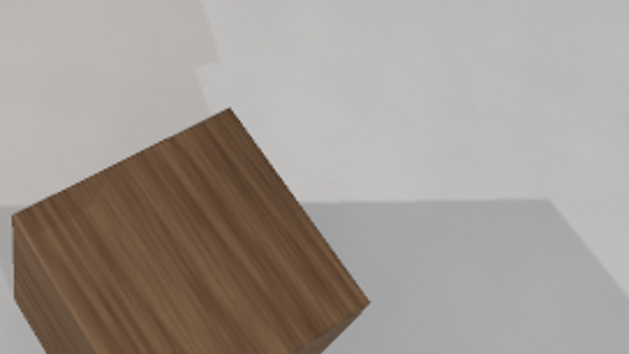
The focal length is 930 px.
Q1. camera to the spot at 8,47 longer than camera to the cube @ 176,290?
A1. yes

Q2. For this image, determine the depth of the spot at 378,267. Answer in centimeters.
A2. About 24.3 centimeters.

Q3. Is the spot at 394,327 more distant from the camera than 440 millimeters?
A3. no

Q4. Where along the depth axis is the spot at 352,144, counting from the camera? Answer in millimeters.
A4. The depth is 258 millimeters.

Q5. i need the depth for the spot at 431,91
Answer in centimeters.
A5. Roughly 27.3 centimeters from the viewpoint.

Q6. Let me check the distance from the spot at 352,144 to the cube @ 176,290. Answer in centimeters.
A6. Estimated: 9.6 centimeters.

